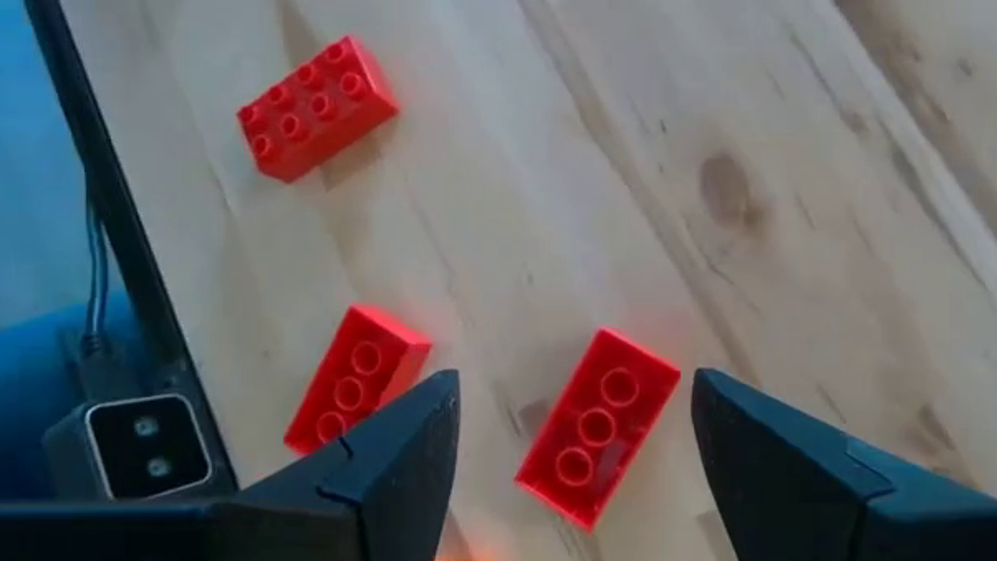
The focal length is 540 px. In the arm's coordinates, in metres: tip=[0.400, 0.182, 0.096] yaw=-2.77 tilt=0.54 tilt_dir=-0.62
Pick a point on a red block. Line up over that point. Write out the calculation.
Red block: pixel (623, 383)
Spot straight below the gripper: (635, 370)
Offset right in the image ≈ -0.004 m
Offset up in the image ≈ -0.005 m
Image right, in the arm's axes = (cos(yaw), sin(yaw)) = (cos(-2.77), sin(-2.77)) = (-0.932, -0.363)
Image up, in the arm's axes = (-sin(yaw), cos(yaw)) = (0.363, -0.932)
Move = offset right × image right + offset up × image up = -0.004 × (-0.932, -0.363) + (-0.005) × (0.363, -0.932) = (0.002, 0.006) m
New position = tip + move = (0.400, 0.182) + (0.002, 0.006) = (0.402, 0.188) m
Distance to move = √(0.002² + 0.006²) = 0.006 m
Lined up to begin with (within 0.02 m)? 0.006 < 0.02, so yes
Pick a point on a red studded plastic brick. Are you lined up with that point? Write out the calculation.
Red studded plastic brick: pixel (368, 369)
Spot straight below the gripper: (635, 370)
Offset right in the image ≈ -0.104 m
Offset up in the image ≈ -0.001 m
Image right, in the arm's axes = (cos(yaw), sin(yaw)) = (cos(-2.77), sin(-2.77)) = (-0.932, -0.363)
Image up, in the arm's axes = (-sin(yaw), cos(yaw)) = (0.363, -0.932)
Move = offset right × image right + offset up × image up = -0.104 × (-0.932, -0.363) + (-0.001) × (0.363, -0.932) = (0.097, 0.039) m
New position = tip + move = (0.400, 0.182) + (0.097, 0.039) = (0.497, 0.221) m
Distance to move = √(0.097² + 0.039²) = 0.105 m
Lined up (within 0.02 m)? 0.105 ≥ 0.02, so no
